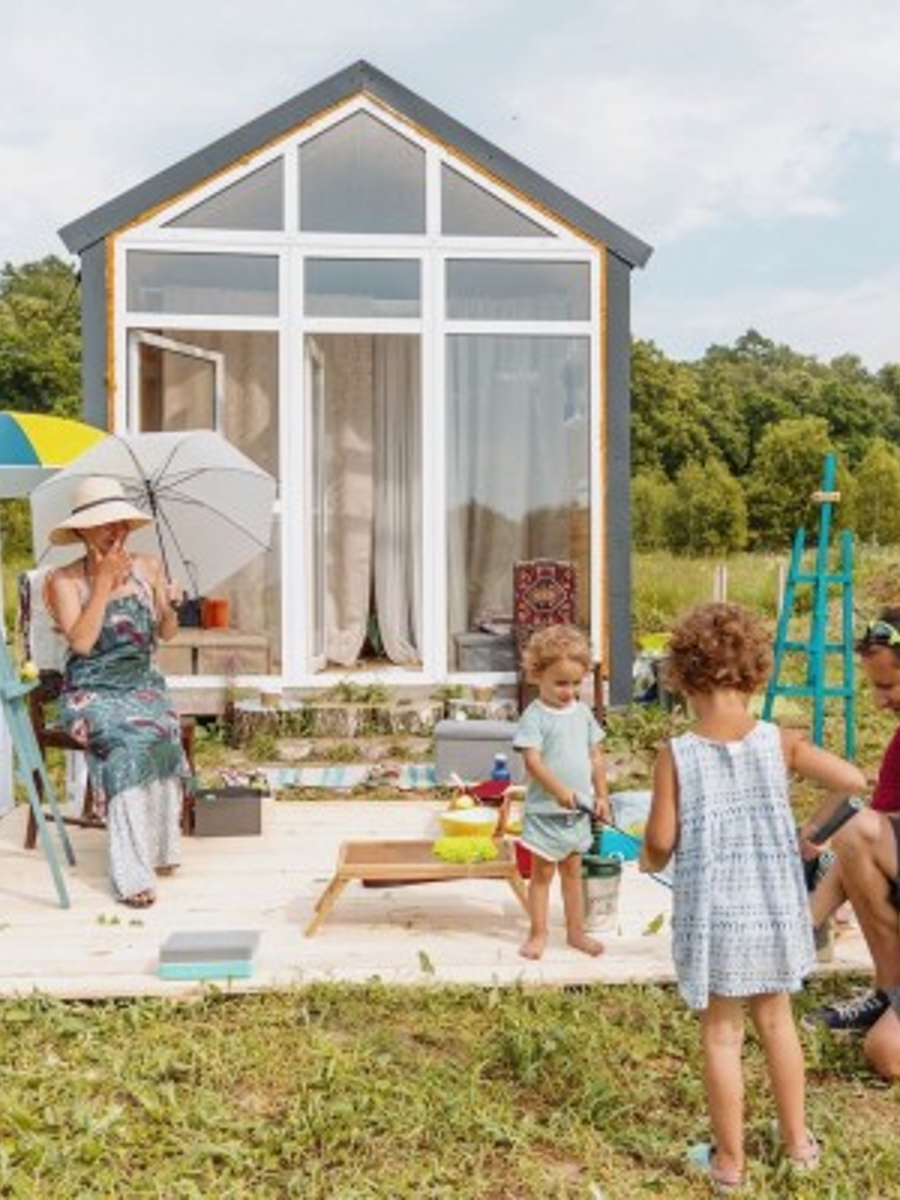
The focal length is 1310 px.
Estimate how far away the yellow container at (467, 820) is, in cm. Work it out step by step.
Opposite edges: (437, 824), (498, 820)
Actual size ≈ 22.2 cm
Apparent size = √((498 − 437)² + (824 − 820)²) = 61 px
Distance from the camera = focal length × actual size ÷ apparent size = 1310 × 22.2 ÷ 61 = 476.8 cm
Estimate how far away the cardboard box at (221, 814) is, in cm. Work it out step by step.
Opposite edges: (188, 811), (262, 811)
Actual size ≈ 33.3 cm
Apparent size = 262 − 188 = 74 px
Distance from the camera = focal length × actual size ÷ apparent size = 1310 × 33.3 ÷ 74 = 589.5 cm
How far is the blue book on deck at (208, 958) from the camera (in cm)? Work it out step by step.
Opposite edges: (158, 954), (256, 954)
Actual size ≈ 29.5 cm
Apparent size = 256 − 158 = 98 px
Distance from the camera = focal length × actual size ÷ apparent size = 1310 × 29.5 ÷ 98 = 394.3 cm
